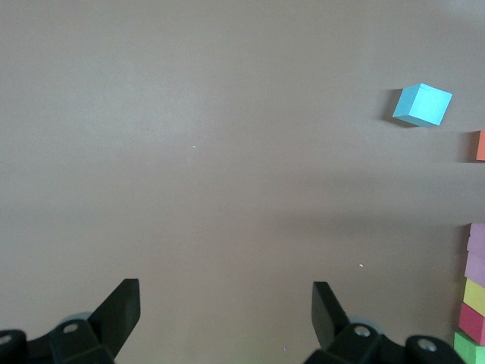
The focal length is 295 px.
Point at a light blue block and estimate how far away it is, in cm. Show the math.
Location: (421, 105)
Endpoints: (399, 97), (444, 113)
Size in pixels = sqrt((444 - 399)^2 + (113 - 97)^2) = 48 px
Physical size: about 8.3 cm
Distance from the camera = focal length * physical size / size in pixels = 295 * 8.3 / 48 = 51.0 cm
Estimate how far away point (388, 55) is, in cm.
57.0
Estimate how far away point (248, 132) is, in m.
0.593
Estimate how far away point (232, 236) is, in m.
0.627
